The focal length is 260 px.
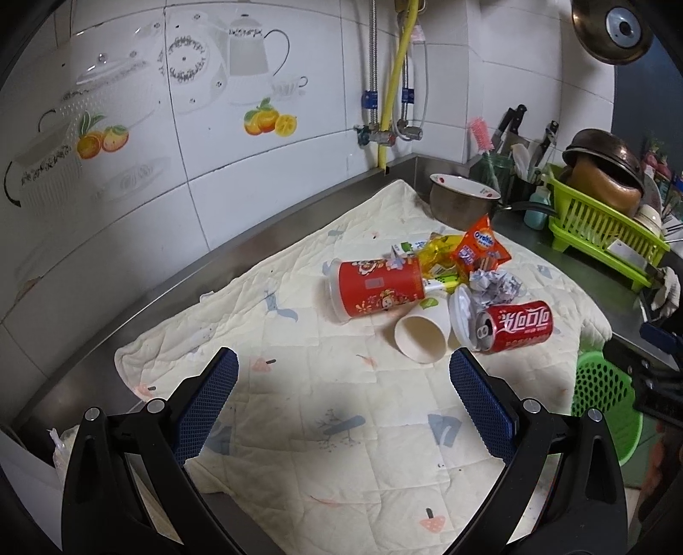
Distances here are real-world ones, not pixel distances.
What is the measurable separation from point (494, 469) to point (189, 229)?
1.565ft

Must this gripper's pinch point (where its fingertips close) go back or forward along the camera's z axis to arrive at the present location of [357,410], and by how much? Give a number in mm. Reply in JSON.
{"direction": "forward", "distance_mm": 146}

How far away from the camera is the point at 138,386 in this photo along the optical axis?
0.248m

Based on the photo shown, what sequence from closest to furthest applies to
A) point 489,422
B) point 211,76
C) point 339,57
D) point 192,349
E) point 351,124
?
point 489,422 < point 211,76 < point 192,349 < point 339,57 < point 351,124

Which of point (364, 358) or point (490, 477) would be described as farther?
point (364, 358)

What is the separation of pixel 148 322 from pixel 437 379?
0.379 m

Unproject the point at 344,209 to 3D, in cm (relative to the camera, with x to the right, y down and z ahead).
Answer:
(0.2, -13.4, 52.4)

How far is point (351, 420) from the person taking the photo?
266mm

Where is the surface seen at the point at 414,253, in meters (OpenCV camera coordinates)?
(0.120, -0.038, 0.436)

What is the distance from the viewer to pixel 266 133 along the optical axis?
33.8cm

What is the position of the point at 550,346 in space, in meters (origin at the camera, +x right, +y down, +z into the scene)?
(0.323, 0.111, 0.307)

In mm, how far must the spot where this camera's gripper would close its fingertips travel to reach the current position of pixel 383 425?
190

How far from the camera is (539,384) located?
26.6 centimetres

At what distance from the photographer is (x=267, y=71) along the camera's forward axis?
283 mm

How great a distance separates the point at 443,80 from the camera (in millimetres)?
527

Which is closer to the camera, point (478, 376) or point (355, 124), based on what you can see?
point (478, 376)

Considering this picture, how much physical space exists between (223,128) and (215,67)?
8.9 cm

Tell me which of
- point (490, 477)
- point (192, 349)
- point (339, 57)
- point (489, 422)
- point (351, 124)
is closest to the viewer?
point (489, 422)

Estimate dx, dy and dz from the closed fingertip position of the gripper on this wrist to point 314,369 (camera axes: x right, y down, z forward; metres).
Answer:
(-0.037, 0.085, 0.190)

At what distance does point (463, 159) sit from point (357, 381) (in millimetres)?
669

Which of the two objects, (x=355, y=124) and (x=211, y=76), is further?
(x=355, y=124)

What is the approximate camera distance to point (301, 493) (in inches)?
7.76

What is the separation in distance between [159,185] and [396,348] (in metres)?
0.370

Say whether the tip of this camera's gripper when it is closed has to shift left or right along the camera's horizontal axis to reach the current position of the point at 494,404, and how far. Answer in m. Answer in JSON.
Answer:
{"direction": "right", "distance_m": 0.051}

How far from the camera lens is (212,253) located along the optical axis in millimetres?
339

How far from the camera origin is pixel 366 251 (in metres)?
0.516

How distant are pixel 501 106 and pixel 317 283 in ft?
2.729
